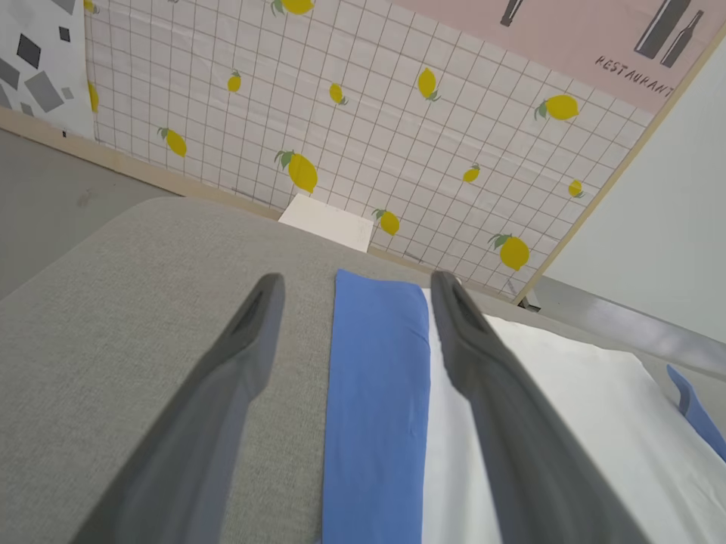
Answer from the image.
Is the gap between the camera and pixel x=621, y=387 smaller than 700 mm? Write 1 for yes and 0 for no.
1
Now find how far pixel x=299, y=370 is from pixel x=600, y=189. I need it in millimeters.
833 mm
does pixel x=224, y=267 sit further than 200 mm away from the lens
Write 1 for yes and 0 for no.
1
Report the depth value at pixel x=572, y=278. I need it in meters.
1.171 m
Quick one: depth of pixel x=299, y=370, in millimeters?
302 mm
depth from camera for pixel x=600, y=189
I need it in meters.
0.841 m
